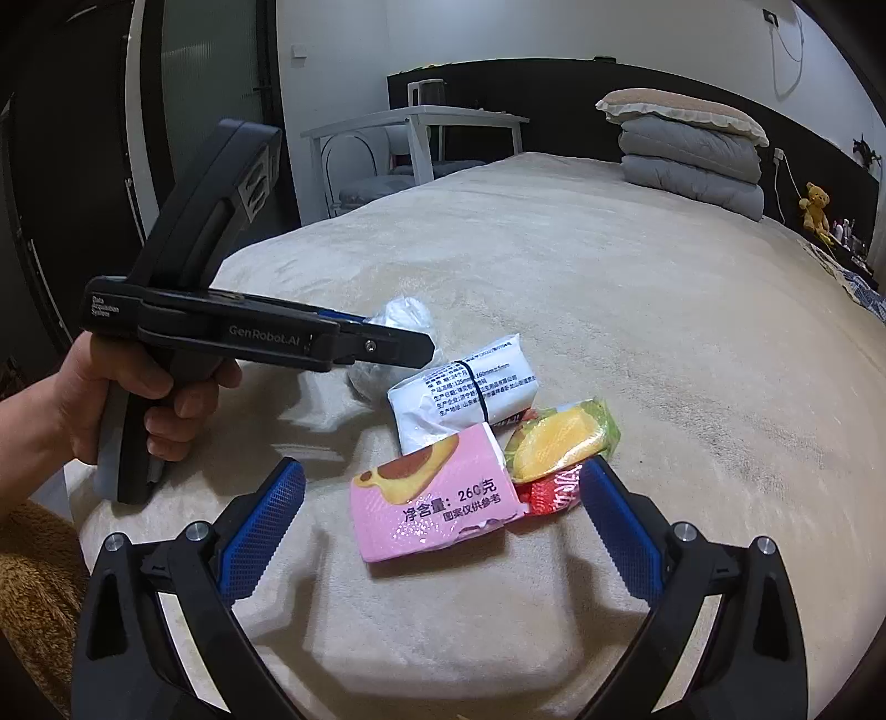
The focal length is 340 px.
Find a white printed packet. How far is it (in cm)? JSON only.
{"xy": [465, 394], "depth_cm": 15.6}
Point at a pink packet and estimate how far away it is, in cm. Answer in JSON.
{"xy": [438, 499], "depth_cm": 11.5}
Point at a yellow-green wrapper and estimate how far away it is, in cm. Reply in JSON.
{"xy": [560, 443], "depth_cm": 13.8}
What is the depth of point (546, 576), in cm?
11.4
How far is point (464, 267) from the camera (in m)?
0.311
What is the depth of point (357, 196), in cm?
123.5
